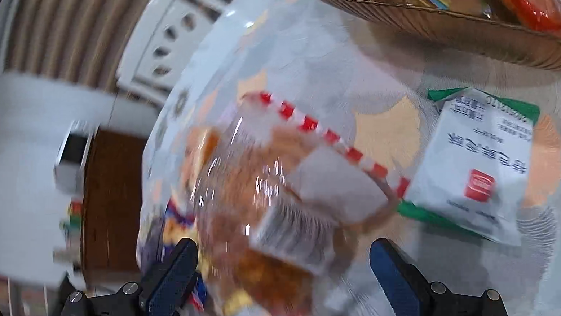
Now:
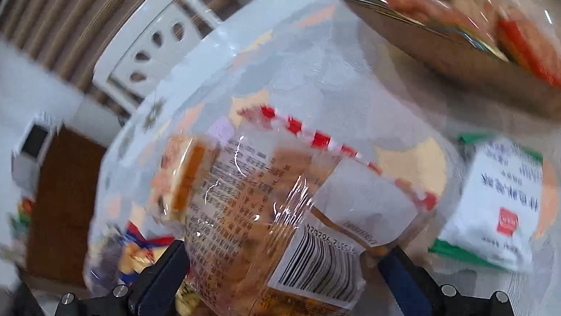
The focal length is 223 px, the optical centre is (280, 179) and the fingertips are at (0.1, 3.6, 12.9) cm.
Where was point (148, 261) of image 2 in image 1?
[181, 234]
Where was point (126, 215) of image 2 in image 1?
[166, 196]
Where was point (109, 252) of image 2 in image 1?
[153, 233]
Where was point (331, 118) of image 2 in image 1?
[316, 90]
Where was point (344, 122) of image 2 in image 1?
[327, 92]
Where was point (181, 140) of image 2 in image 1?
[194, 128]
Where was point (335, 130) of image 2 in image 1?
[318, 101]
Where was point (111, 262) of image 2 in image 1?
[155, 240]
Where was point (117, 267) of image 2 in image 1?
[159, 243]
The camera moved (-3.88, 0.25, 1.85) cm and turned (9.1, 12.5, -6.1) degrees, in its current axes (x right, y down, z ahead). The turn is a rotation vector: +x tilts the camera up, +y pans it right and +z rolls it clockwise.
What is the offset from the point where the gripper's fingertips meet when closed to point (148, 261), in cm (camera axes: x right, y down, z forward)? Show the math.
Match in image 1: (181, 234)
Lens distortion: too large to triangulate
Depth ~ 15.1 cm
Right of the camera ~ -10.9 cm
Down from the camera ~ 6.7 cm
Offset = (right, down, depth) - fingertips = (-10.9, 6.7, 15.1) - (0.1, 3.6, 12.9) = (-11.0, 3.1, 2.2) cm
Is that point where the fingertips would close? no
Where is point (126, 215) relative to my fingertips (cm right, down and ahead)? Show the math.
Match in image 1: (166, 196)
Lens distortion: too large to triangulate
Depth ~ 25.8 cm
Right of the camera ~ -21.9 cm
Down from the camera ~ 5.2 cm
Offset = (right, down, depth) - fingertips = (-21.9, 5.2, 25.8) - (0.1, 3.6, 12.9) = (-22.0, 1.6, 12.9) cm
Is that point where the fingertips would close? no
